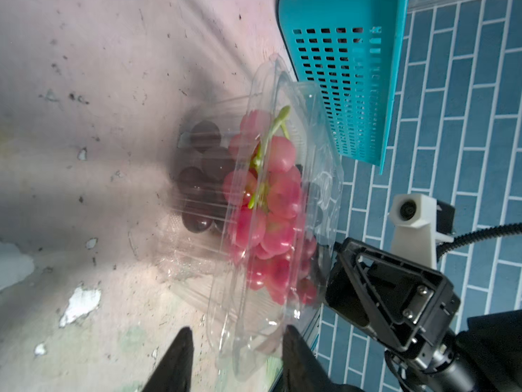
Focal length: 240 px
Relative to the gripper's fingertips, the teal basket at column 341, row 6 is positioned 82 millimetres to the right, 128 millimetres up and 169 millimetres forward.
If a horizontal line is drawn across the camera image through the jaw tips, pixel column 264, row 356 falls below it.
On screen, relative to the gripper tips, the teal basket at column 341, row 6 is higher.
